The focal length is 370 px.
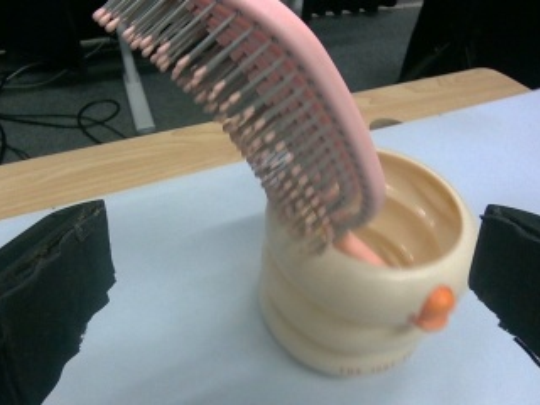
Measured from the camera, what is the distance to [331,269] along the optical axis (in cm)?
15.1

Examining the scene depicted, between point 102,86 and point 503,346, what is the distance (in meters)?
1.65

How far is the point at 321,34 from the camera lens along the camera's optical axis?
1.97 metres

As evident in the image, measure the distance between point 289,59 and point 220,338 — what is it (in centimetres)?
18.2

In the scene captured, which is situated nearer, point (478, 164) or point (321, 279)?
point (321, 279)

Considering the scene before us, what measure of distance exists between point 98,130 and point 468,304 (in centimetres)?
136.4

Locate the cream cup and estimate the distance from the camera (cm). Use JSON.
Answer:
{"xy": [363, 296], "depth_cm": 14.9}

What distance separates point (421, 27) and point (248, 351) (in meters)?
1.40

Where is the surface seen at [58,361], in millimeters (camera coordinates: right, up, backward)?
(-39, -30, -65)

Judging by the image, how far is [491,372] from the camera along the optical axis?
0.22 metres

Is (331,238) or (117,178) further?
(117,178)

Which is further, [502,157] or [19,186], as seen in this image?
[502,157]

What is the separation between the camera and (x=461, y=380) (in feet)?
0.71

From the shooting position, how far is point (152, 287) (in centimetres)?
24.2

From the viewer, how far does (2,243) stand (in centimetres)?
25.6

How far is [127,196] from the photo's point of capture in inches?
11.74

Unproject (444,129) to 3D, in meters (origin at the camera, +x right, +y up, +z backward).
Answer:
(0.185, 0.078, -0.395)

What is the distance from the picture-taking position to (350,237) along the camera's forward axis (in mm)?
157
